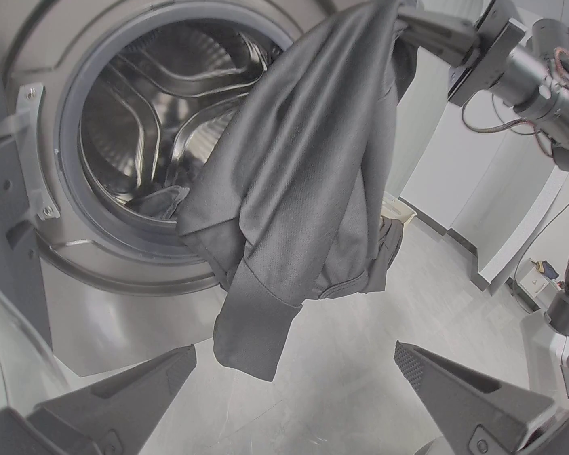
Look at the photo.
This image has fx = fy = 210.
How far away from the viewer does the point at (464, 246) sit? I'd estimate 195cm.
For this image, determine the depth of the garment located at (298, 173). 15cm.
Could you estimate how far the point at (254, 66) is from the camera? The camera is 45cm from the point at (254, 66).
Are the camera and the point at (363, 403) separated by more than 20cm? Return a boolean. True
